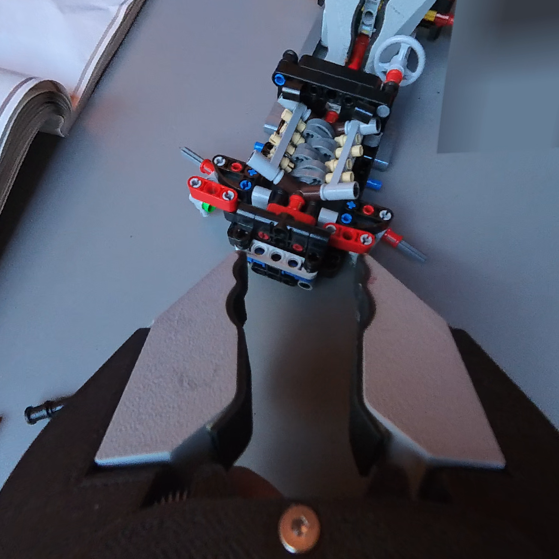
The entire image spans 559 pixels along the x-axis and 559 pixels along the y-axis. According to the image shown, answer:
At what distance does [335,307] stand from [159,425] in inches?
4.33

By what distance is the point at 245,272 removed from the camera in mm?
125

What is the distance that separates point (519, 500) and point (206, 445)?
55mm

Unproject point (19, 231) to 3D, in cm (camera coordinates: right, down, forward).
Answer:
(-12.6, -2.3, 18.0)

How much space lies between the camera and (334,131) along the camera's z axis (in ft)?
0.54

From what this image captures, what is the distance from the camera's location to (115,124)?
20.6 centimetres

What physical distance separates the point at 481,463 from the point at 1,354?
18.4cm

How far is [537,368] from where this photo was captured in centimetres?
15.4

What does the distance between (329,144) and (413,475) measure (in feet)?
0.46

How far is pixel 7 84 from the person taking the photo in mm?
175

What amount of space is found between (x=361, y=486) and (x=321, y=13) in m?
0.29

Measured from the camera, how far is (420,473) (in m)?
0.06

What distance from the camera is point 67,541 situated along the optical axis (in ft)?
0.17

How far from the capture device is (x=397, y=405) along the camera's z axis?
0.230 ft

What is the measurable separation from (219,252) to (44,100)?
116 millimetres

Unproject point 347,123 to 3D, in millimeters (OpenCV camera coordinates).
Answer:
(33, -73, 161)

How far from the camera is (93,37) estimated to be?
223 millimetres

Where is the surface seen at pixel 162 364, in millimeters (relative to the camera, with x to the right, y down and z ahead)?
(-27, 20, 84)
